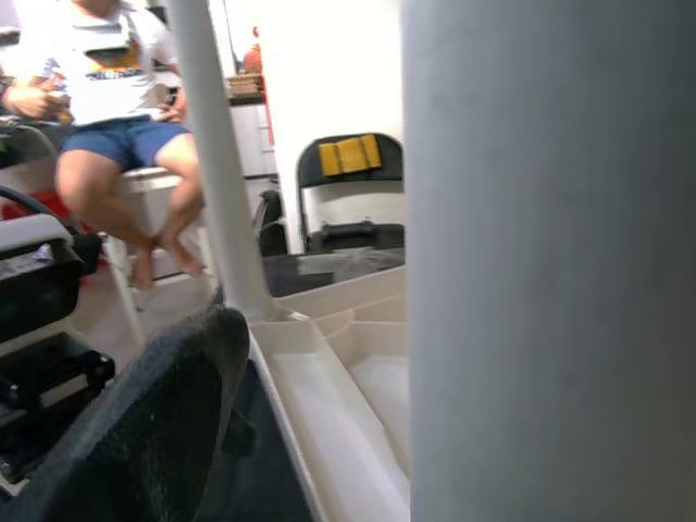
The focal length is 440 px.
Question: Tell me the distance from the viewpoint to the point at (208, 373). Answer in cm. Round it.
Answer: 8 centimetres

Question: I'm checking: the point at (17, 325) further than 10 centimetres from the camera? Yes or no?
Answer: yes

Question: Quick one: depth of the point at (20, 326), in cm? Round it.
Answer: 20 centimetres

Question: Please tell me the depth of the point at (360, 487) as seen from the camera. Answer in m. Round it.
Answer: 0.23 metres

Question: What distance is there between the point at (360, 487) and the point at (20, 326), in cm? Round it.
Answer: 18 centimetres

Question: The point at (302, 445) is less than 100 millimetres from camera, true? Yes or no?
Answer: no

